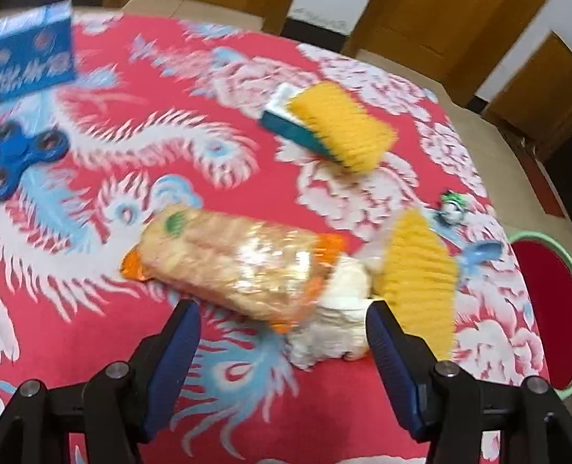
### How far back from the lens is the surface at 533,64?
1478 millimeters

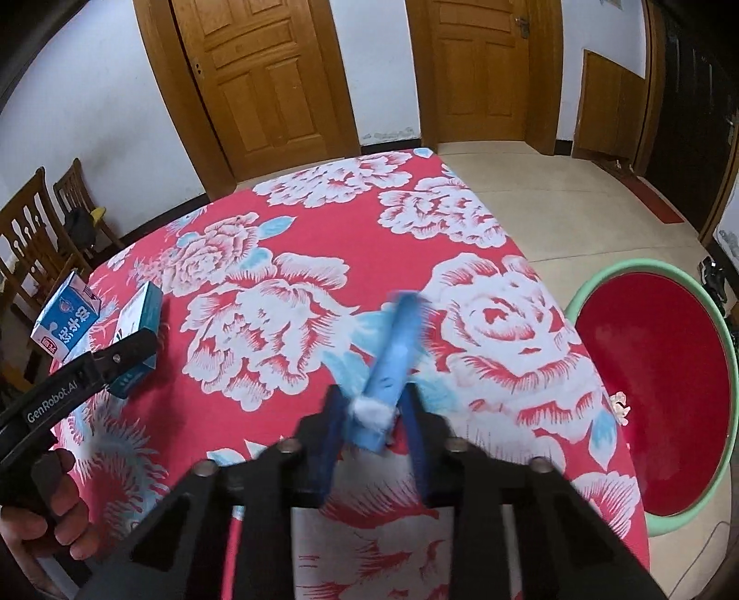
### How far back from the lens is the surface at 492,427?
115 millimeters

